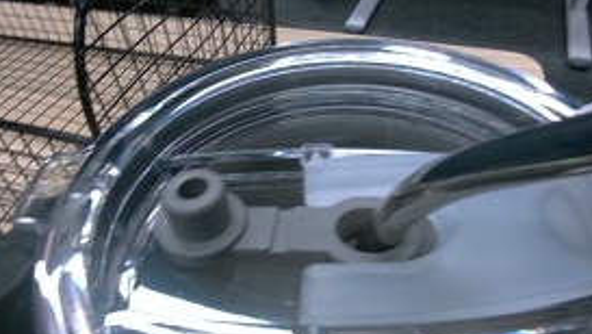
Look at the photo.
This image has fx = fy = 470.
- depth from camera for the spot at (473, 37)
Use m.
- Around 1.622m.
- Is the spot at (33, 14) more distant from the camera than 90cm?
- Nope.
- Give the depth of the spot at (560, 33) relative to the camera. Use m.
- Roughly 1.618m from the viewpoint.
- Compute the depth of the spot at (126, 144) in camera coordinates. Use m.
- Estimated at 0.092m.
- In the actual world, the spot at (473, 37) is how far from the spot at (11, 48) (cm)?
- The distance is about 151.4cm.
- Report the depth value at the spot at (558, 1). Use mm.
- The depth is 1788mm.
